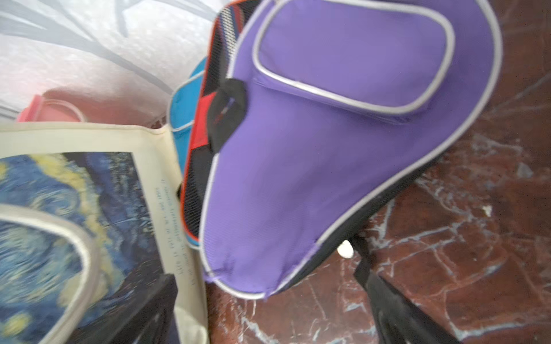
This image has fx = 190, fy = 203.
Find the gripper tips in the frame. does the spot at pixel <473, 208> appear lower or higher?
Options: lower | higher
higher
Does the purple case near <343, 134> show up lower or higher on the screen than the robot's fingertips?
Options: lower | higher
higher
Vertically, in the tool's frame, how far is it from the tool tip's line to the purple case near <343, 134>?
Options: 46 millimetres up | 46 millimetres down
46 millimetres up
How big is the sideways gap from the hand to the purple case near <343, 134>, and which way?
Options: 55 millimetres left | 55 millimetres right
55 millimetres right
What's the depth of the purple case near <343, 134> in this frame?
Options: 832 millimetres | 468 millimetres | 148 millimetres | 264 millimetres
148 millimetres
